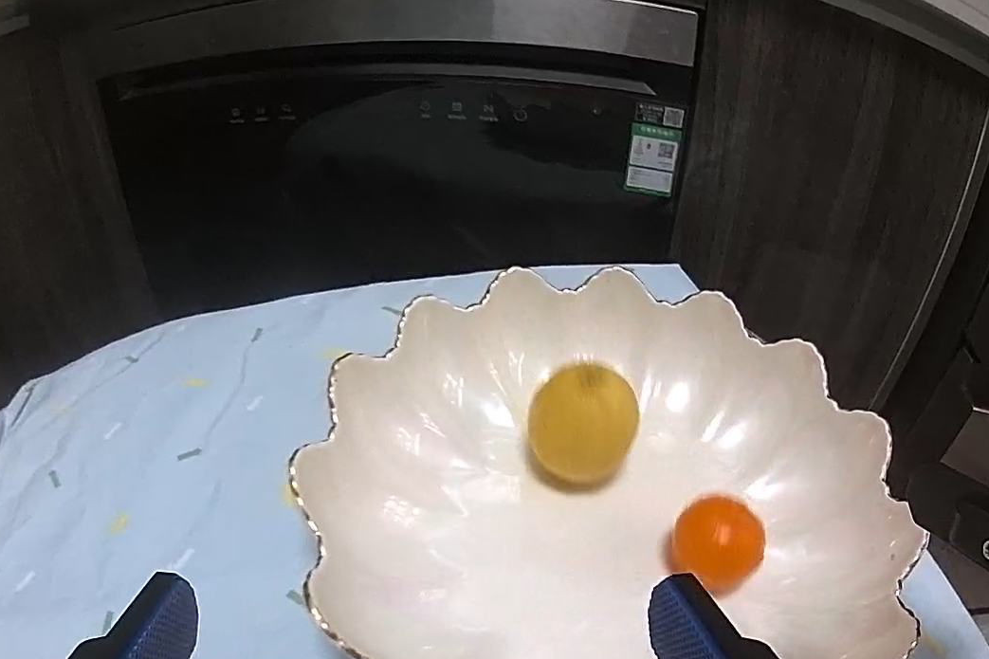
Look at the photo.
| further back: the white bowl or the cloth | The cloth. |
| the lemon @ (x=584, y=415) width, estimated | 5.3 centimeters. |
| range the lemon @ (x=584, y=415) to the white bowl @ (x=495, y=594) | 9.1 centimeters. |
